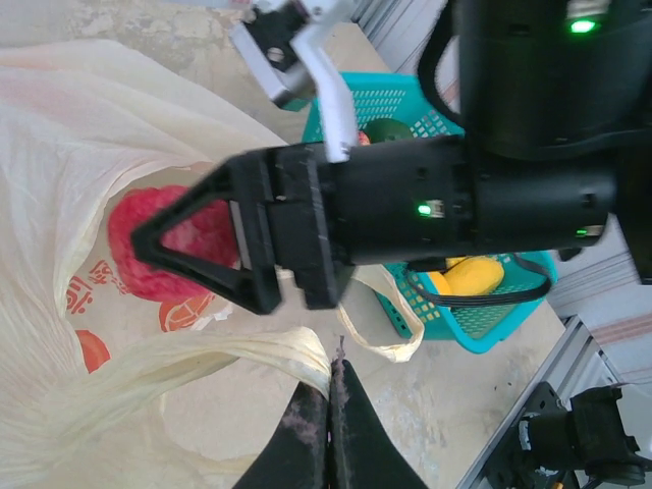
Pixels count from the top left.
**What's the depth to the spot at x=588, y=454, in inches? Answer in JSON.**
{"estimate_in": 16.3}

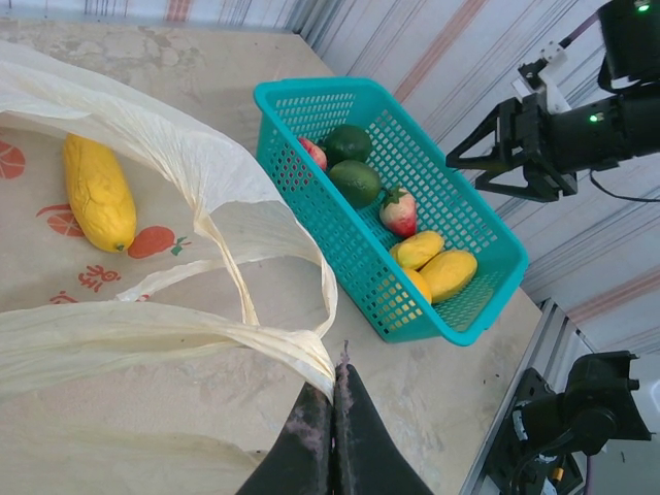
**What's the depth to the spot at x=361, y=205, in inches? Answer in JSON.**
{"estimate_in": 21.7}

